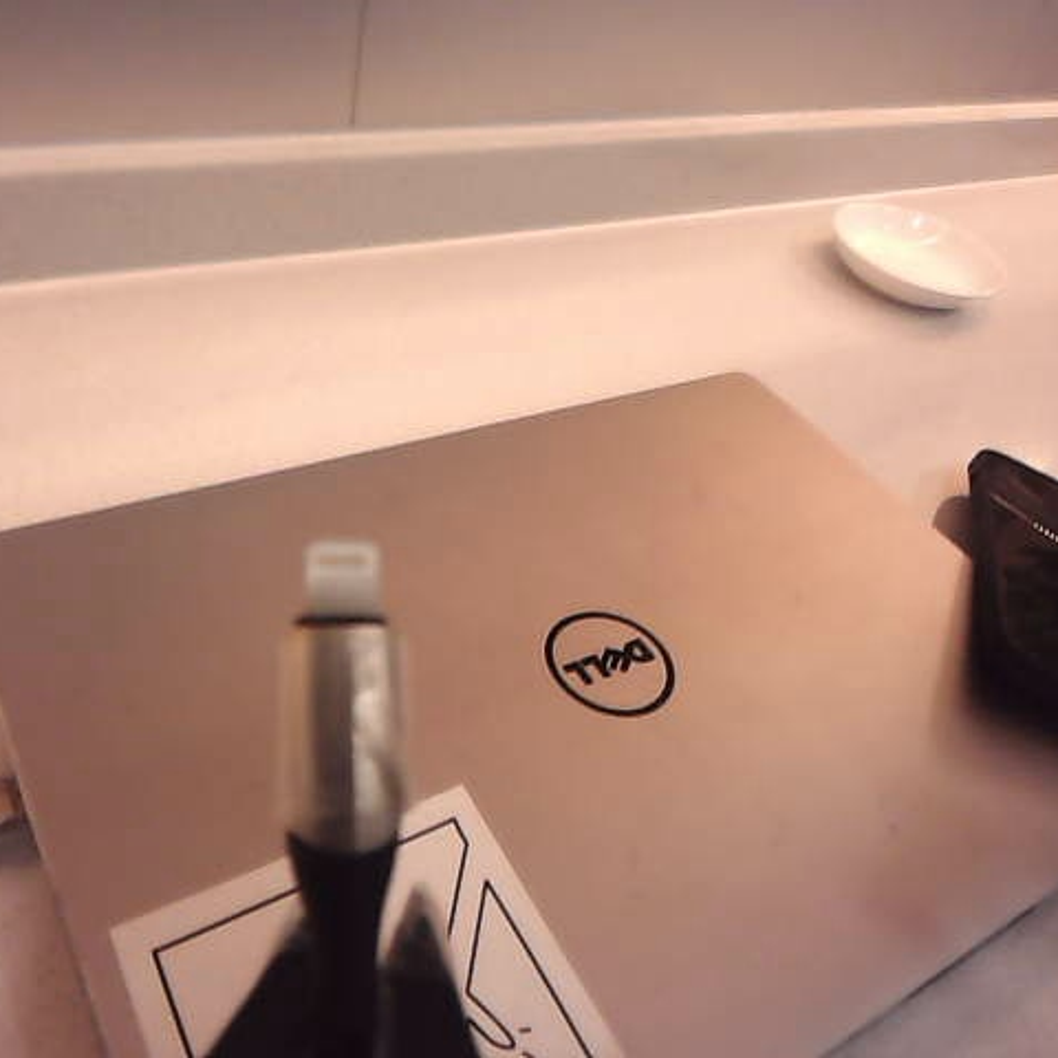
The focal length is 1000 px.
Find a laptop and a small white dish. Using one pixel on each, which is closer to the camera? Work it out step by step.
Laptop: pixel (488, 706), depth ≈ 28.2 cm
Small white dish: pixel (920, 250), depth ≈ 60.4 cm
Depths: 28.2 < 60.4
Closer to the camera: laptop
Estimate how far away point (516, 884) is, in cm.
24.5
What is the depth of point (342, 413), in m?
0.40
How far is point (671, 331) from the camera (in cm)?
49.6
